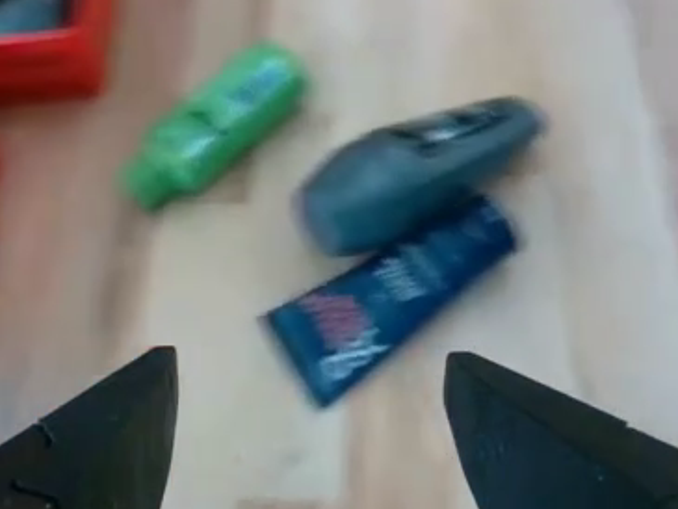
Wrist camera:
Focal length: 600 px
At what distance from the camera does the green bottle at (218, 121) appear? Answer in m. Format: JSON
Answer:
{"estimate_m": 0.270}
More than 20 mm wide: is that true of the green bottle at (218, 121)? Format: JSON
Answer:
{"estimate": true}
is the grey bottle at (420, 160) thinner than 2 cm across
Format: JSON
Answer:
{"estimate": false}
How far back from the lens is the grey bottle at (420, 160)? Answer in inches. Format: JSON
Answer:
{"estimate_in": 9.0}
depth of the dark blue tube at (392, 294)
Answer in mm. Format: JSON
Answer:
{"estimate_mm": 237}
